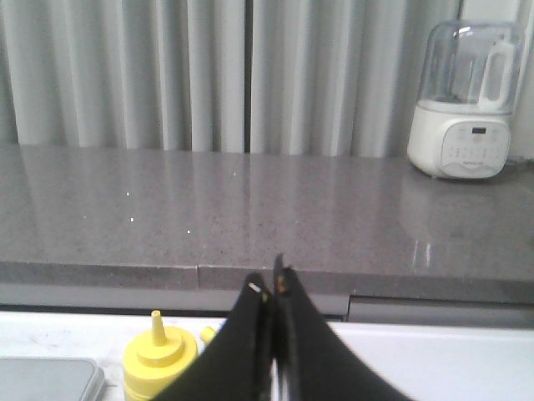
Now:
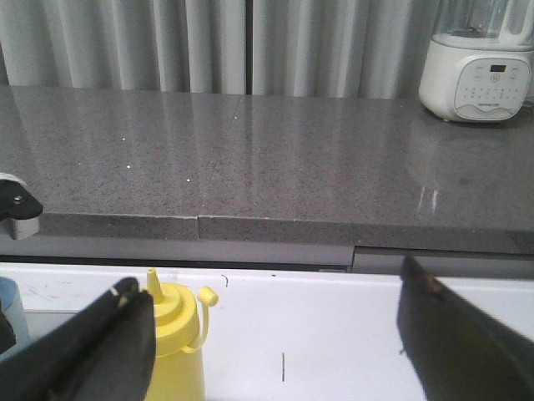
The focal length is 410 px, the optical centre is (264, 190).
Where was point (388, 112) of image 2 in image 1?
[379, 170]
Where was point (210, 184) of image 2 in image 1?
[210, 235]
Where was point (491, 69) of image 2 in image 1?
[473, 131]
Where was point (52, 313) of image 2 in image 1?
[51, 360]
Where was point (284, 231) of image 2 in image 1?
hidden
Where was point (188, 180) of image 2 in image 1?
[188, 231]
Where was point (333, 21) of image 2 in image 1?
[325, 88]
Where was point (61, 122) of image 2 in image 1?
[68, 178]
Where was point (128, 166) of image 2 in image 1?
[131, 219]
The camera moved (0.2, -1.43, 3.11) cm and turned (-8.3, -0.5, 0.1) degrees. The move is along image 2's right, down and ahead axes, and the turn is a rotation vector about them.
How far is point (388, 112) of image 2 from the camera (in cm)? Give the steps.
Same point in image 1: (379, 170)
Lens distortion: small
Corrected for the turn = (379, 170) rotated by (8.3, 0.5, -0.1) degrees = (385, 109)
Parallax in x = 385 - 388 = -3 px, too small to triangulate
Depth ≈ 102.8 cm
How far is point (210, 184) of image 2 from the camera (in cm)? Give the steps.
Same point in image 1: (210, 235)
Lens distortion: small
Corrected for the turn = (210, 235) rotated by (8.3, 0.5, -0.1) degrees = (214, 175)
Parallax in y = 175 - 184 = -9 px, too small to triangulate
Depth ≈ 66.3 cm
